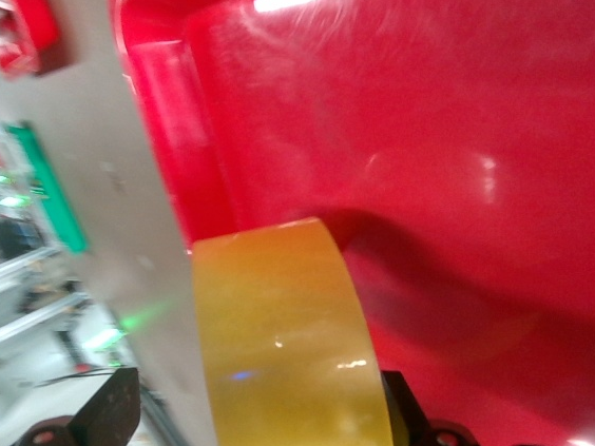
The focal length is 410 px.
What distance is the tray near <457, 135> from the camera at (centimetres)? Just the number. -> 12.1
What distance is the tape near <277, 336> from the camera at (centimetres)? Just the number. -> 11.8
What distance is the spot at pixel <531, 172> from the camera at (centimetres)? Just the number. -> 10.9
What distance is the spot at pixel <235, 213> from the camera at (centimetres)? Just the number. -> 25.3
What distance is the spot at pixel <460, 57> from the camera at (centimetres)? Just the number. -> 11.1
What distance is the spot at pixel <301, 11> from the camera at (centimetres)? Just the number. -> 14.5
